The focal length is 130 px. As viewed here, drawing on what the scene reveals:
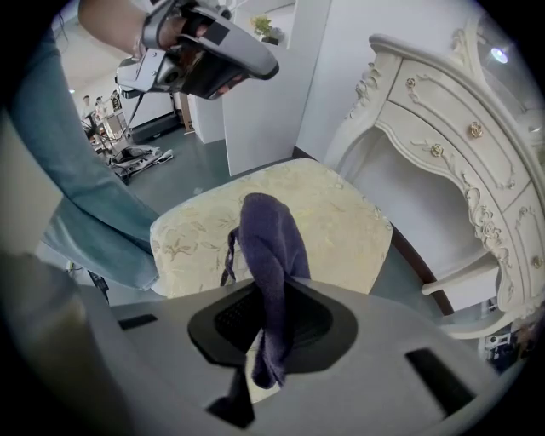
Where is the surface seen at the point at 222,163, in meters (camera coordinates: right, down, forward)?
(-0.396, -0.395, 0.910)

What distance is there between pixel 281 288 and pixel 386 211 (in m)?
0.914

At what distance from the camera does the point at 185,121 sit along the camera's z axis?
3.693ft

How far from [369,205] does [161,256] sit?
31.6 cm

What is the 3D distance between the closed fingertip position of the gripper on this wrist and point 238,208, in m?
0.088

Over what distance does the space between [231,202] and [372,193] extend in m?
0.868

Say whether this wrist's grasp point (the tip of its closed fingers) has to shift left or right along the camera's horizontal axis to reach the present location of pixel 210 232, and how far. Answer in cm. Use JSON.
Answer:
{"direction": "left", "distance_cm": 6.3}

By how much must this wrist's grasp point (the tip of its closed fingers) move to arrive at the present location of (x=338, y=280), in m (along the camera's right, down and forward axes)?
(0.077, 0.019, 0.015)

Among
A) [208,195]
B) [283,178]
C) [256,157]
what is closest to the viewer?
[208,195]

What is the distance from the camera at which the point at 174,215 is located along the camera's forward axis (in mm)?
141

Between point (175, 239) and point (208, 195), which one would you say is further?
point (208, 195)

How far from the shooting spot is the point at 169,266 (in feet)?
0.347

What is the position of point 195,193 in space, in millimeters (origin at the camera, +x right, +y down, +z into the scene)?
(-484, -127, 712)

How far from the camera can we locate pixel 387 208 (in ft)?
2.105

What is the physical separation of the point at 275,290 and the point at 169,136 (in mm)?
1925

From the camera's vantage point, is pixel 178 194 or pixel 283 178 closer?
pixel 283 178

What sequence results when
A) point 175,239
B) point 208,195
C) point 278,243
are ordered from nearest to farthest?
1. point 278,243
2. point 175,239
3. point 208,195

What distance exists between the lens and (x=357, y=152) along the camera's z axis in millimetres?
578

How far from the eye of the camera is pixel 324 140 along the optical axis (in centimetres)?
80.0

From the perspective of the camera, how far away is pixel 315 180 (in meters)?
0.216

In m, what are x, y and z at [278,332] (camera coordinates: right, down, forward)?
(0.004, 0.093, 0.079)

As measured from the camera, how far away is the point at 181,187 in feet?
2.379

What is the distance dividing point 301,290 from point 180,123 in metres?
2.142

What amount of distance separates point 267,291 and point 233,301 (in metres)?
0.028

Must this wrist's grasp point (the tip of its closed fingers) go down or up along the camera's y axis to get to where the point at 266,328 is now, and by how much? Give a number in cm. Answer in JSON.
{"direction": "down", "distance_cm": 3.8}

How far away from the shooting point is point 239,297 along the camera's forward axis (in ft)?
0.216

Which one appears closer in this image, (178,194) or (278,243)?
(278,243)
